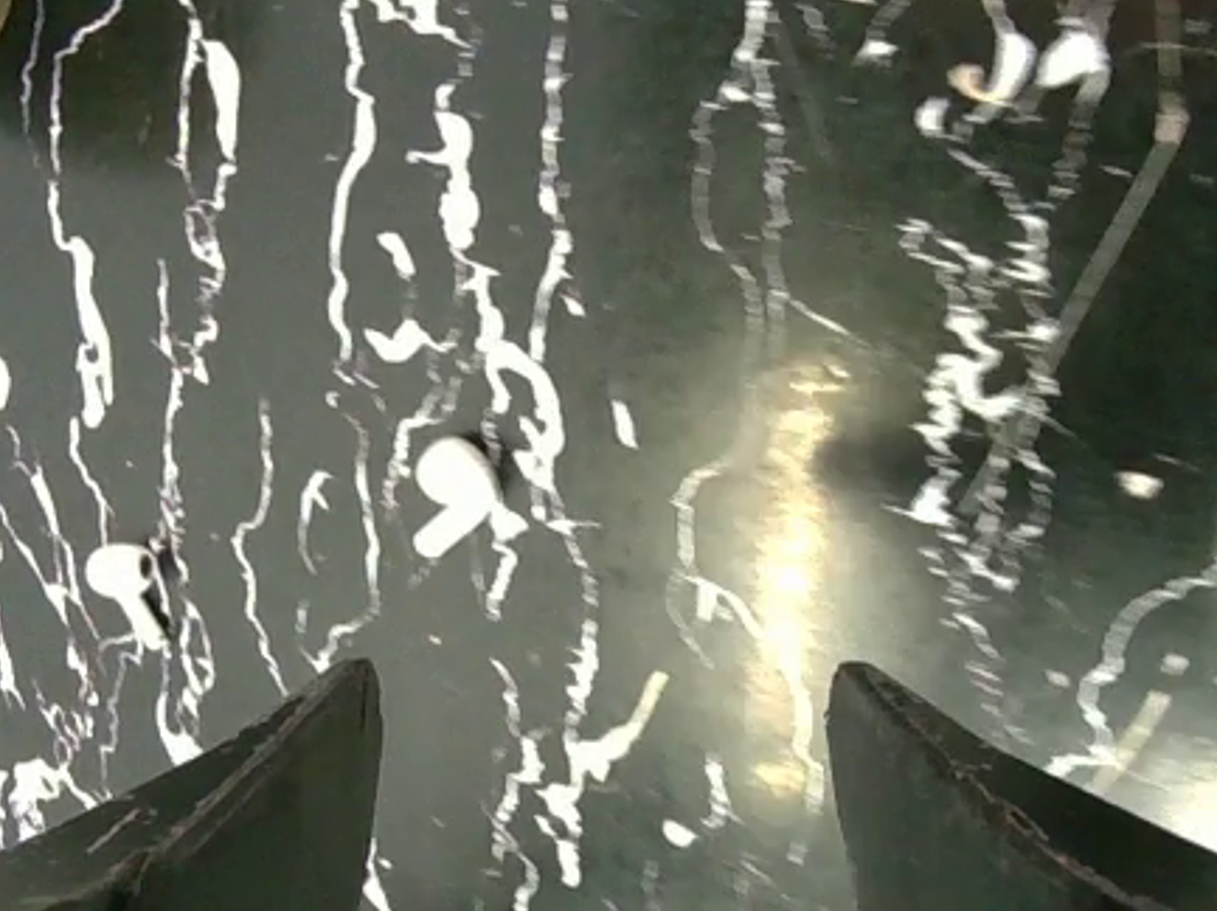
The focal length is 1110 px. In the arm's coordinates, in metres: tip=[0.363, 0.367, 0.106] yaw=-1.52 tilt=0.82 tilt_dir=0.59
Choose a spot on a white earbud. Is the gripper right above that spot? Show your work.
White earbud: pixel (459, 479)
Where the gripper would land: (817, 565)
Gap right in the picture ≈ -0.082 m
Gap up in the picture ≈ 0.015 m
Picture right, in the arm's axes = (cos(yaw), sin(yaw)) = (cos(-1.52), sin(-1.52)) = (0.051, -0.999)
Picture up, in the arm's axes = (-sin(yaw), cos(yaw)) = (0.999, 0.051)
Move = gap right × picture right + gap up × picture up = -0.082 × (0.051, -0.999) + 0.015 × (0.999, 0.051) = (0.011, 0.083) m
Goal = tip + move = (0.363, 0.367) + (0.011, 0.083) = (0.374, 0.450) m
Length of the move = √(0.011² + 0.083²) = 0.084 m
Lined up (within 0.02 m)? 0.084 ≥ 0.02, so no
